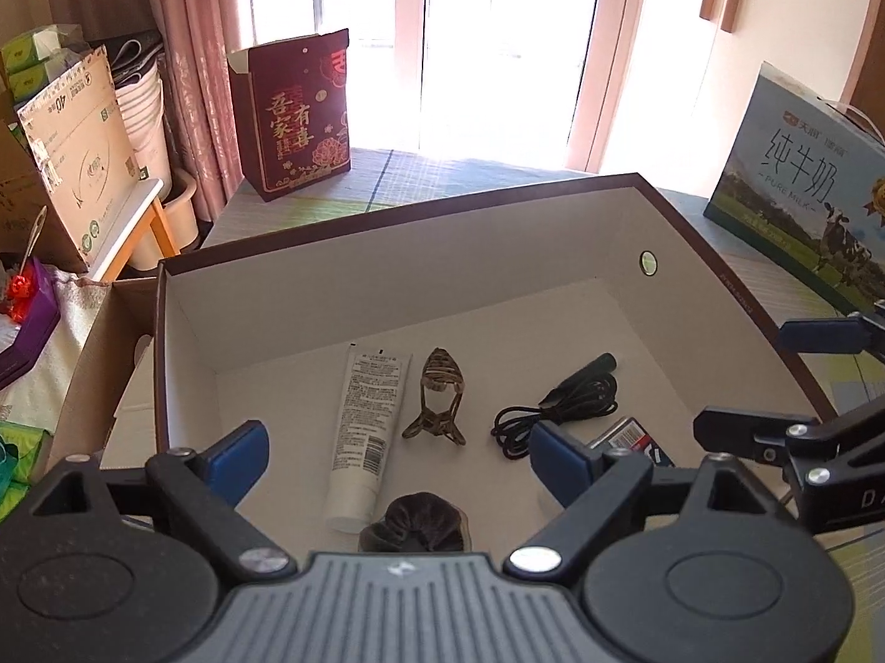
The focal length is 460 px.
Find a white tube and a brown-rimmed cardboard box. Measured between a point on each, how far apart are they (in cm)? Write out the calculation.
White tube: pixel (369, 429), depth: about 28.3 cm
Brown-rimmed cardboard box: pixel (689, 229), depth: about 27.4 cm
Gap in the image plane: about 25.8 cm
Depth gap = 28.3 - 27.4 = 0.9 cm
Total distance = sqrt(gap in the image plane^2 + depth gap^2) = sqrt(25.8^2 + 0.9^2) = 25.8 cm
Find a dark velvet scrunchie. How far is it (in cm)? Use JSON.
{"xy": [415, 525], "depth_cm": 23.0}
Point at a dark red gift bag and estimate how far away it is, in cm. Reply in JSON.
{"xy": [293, 111], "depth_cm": 39.4}
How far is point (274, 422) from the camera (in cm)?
30.2
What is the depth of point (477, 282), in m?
0.345
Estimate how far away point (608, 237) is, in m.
0.354
